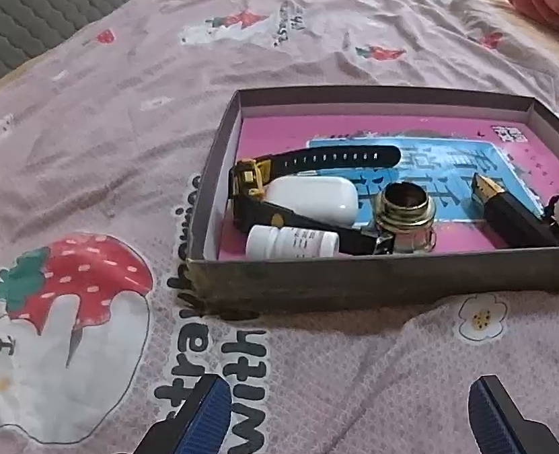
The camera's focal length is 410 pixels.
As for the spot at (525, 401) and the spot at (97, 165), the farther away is the spot at (97, 165).
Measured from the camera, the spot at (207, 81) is 46.4 centimetres away.
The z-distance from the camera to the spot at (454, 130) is 35.8 centimetres.
